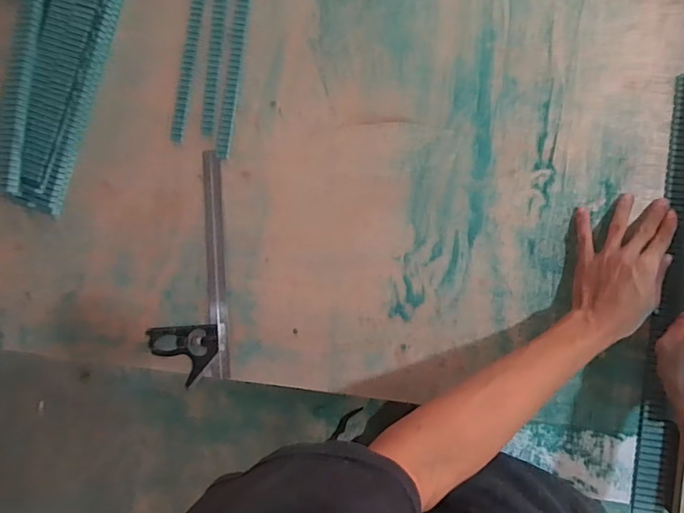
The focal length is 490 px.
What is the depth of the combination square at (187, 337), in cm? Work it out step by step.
Opposite edges: (208, 149), (215, 378)
Actual size ≈ 30.5 cm
Apparent size = √((215 − 208)² + (378 − 149)²) = 229 px
Distance from the camera = focal length × actual size / apparent size = 490 × 30.5 / 229 = 65.3 cm
